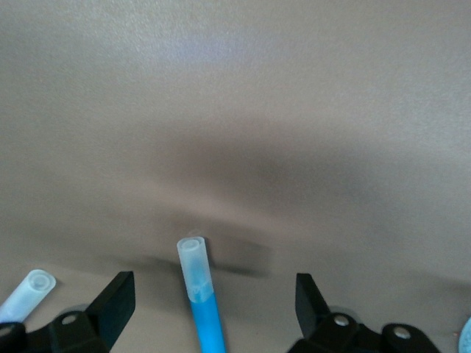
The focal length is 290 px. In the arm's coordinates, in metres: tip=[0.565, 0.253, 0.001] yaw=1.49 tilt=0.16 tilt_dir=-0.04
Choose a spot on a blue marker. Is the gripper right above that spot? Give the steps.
Blue marker: at (202, 298)
Going straight down, the gripper lands at: (219, 272)
Offset right in the image ~ -0.009 m
Offset up in the image ~ -0.011 m
Image right, in the arm's axes = (cos(yaw), sin(yaw)) = (cos(1.49), sin(1.49)) = (0.081, 0.997)
Image up, in the arm's axes = (-sin(yaw), cos(yaw)) = (-0.997, 0.081)
Move = offset right * image right + offset up * image up = -0.009 * (0.081, 0.997) + (-0.011) * (-0.997, 0.081) = (0.010, -0.010) m
Target = tip + move = (0.565, 0.253) + (0.010, -0.010) = (0.575, 0.243) m
Length of the move = sqrt(0.010**2 + (-0.010)**2) = 0.014 m
Lined up (within 0.02 m)? 0.014 < 0.02, so yes
